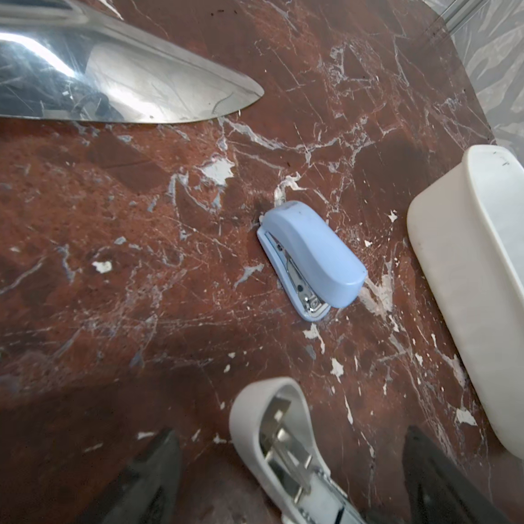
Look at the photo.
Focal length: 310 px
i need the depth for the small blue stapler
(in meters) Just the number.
0.148

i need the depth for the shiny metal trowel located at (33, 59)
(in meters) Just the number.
0.115

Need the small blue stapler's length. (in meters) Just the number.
0.057

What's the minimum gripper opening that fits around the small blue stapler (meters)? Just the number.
0.038

